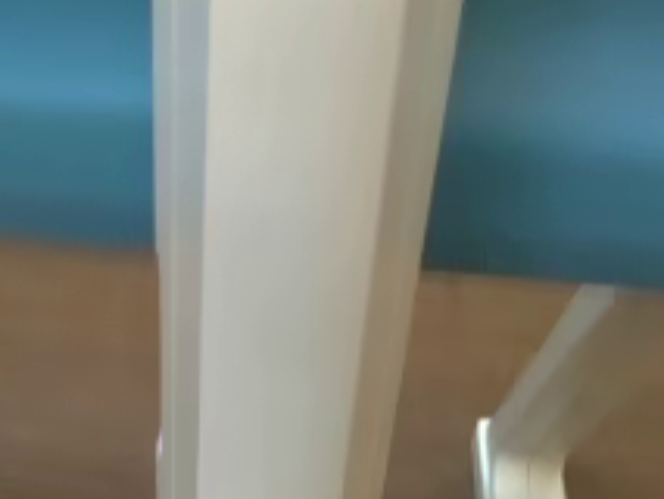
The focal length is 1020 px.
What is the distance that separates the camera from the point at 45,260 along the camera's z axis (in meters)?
0.403

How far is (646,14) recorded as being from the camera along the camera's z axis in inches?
4.44

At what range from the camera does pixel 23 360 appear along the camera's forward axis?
0.369 metres

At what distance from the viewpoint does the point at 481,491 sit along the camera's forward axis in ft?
1.113

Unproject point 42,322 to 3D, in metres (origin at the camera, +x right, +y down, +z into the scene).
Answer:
(-0.111, 0.028, 0.382)

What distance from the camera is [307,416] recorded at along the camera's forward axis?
0.328ft

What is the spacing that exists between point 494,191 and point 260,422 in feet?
0.137

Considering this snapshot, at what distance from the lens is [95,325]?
383mm

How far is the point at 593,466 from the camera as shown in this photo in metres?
0.363

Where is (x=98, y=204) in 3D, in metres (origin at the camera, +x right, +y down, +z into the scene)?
(-0.029, -0.006, 0.125)

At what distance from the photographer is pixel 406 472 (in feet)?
1.160
